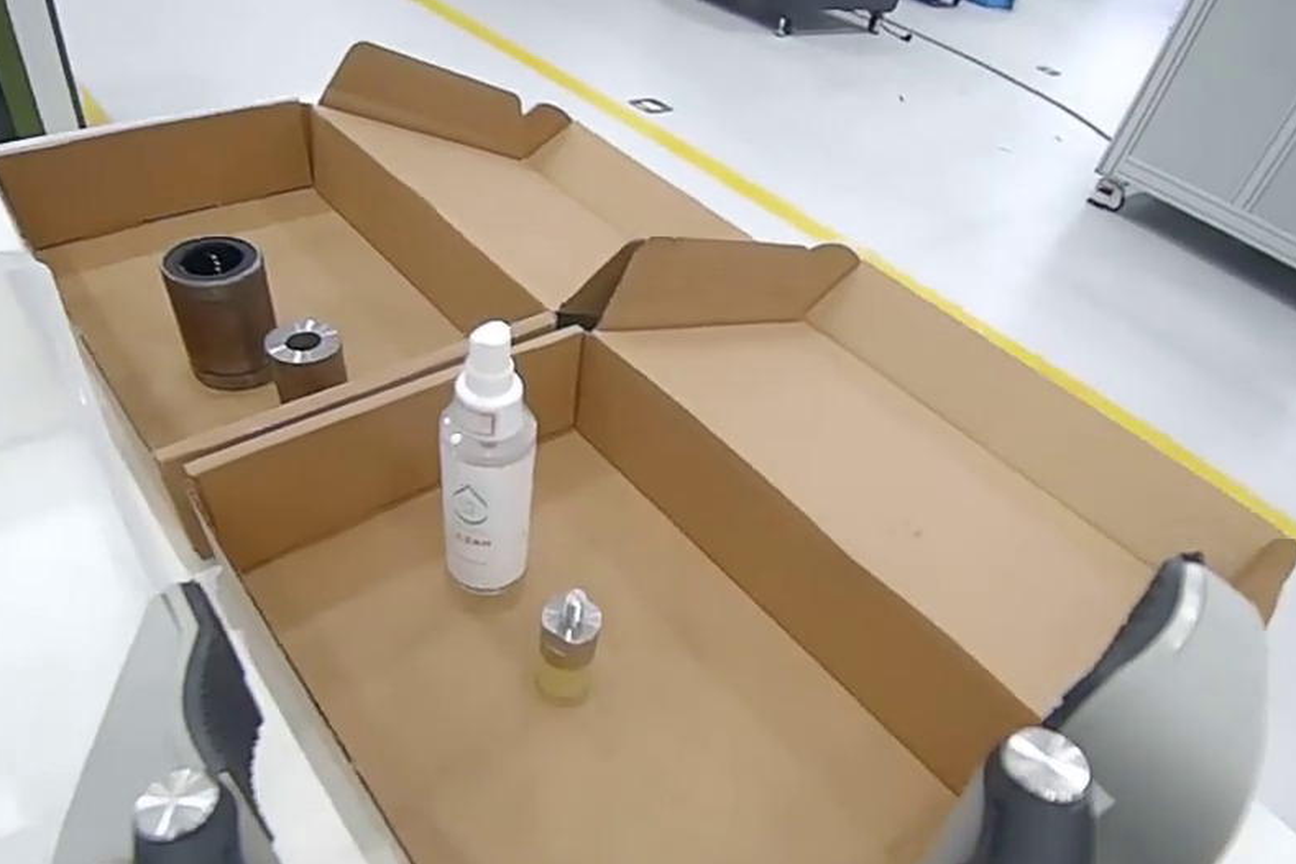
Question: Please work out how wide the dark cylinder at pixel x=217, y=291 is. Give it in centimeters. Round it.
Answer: roughly 5 cm

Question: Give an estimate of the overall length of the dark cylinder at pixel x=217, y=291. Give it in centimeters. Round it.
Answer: roughly 8 cm

